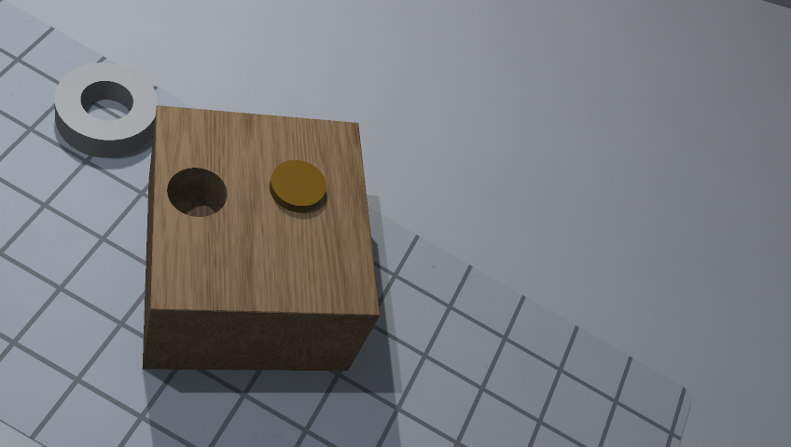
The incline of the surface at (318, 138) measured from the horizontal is 0°.
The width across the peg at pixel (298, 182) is 3 cm.
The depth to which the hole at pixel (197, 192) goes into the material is 3 cm.
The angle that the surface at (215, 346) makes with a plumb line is 0°.
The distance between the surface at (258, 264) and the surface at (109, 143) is 15 cm.
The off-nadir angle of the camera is 36°.
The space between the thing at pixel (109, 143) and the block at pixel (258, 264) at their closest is 2 cm.
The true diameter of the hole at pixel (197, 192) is 3 cm.
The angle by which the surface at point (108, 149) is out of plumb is 0°.
